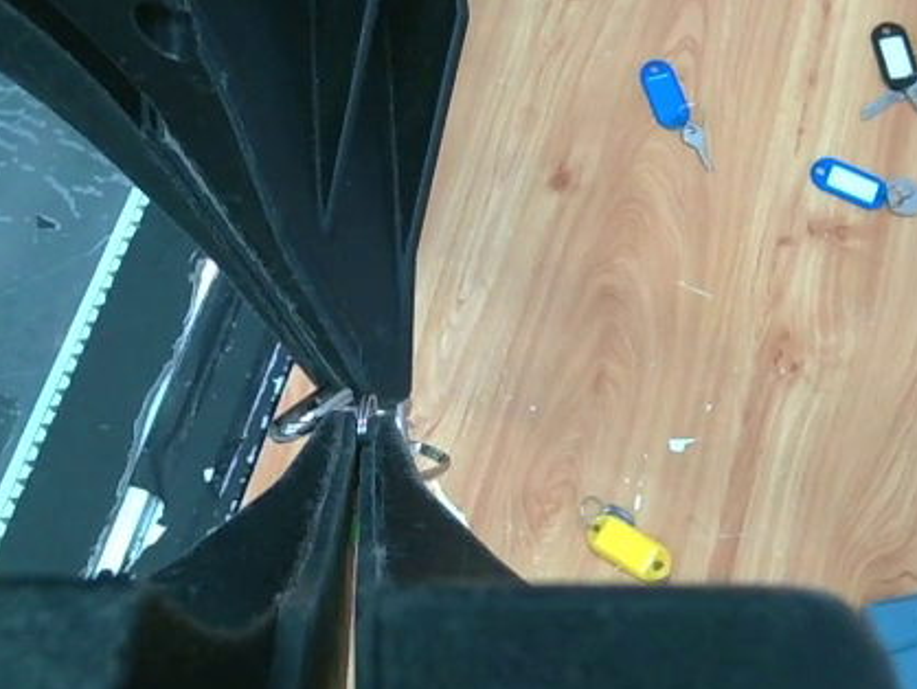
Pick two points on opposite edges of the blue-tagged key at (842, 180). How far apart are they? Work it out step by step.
Physical size ≈ 4.9 cm
Opposite edges: (811, 168), (887, 198)
Size in the image = √((887 − 811)² + (198 − 168)²) = 82 px
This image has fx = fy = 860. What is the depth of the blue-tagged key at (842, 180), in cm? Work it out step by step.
Distance = focal length × physical size ÷ size in the image = 860 × 4.9 ÷ 82 = 51.4 cm
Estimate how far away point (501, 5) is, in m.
0.559
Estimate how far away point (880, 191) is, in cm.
52.7
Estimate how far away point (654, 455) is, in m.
0.490
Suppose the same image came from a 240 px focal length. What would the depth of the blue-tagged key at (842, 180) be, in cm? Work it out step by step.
Distance = focal length × physical size ÷ size in the image = 240 × 4.9 ÷ 82 = 14.3 cm
